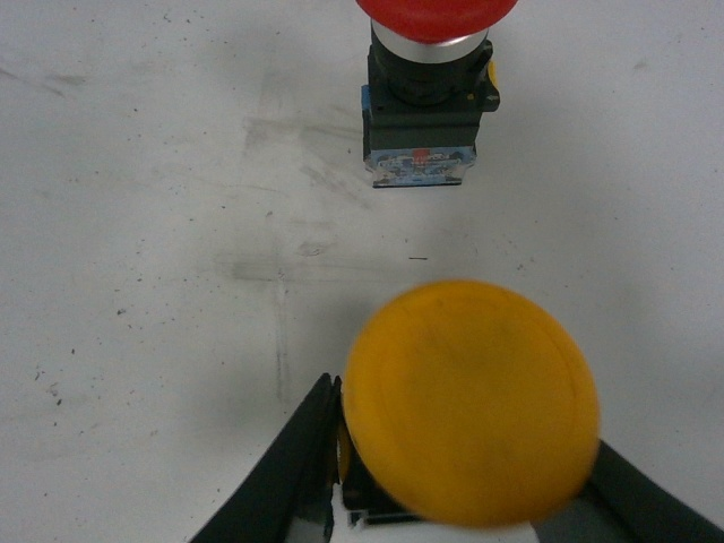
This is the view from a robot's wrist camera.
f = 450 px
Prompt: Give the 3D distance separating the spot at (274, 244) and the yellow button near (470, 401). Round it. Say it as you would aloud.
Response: eleven centimetres

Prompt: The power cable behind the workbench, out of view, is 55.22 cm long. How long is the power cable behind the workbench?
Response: 55.22 cm

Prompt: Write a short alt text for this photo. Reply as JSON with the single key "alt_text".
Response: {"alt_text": "A yellow push button between dark gripper fingers, with a red-topped button lying on a marked pale surface."}

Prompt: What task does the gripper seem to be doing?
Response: Picking up or moving a push button

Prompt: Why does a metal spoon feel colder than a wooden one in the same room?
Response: Metal conducts heat away from your hand faster than wood does.

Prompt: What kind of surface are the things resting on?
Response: A scuffed, whitish flat surface

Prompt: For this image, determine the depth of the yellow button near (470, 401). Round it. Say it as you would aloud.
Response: seven centimetres

